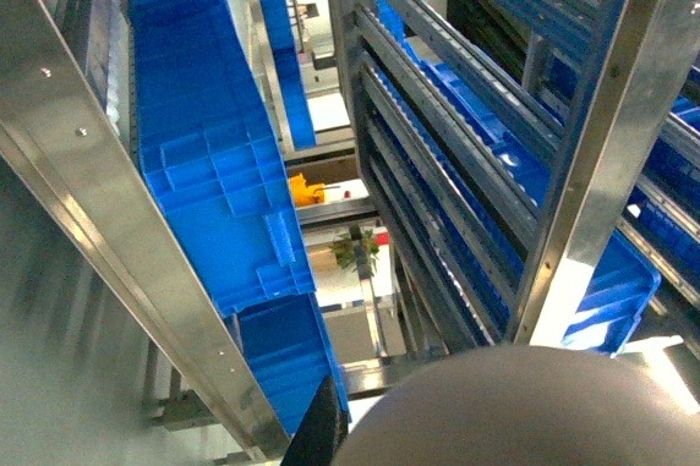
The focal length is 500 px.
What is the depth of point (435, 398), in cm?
7.9
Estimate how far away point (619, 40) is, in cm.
45.0
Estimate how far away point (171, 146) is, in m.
0.574
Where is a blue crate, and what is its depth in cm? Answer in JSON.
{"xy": [212, 166], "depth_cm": 57.7}
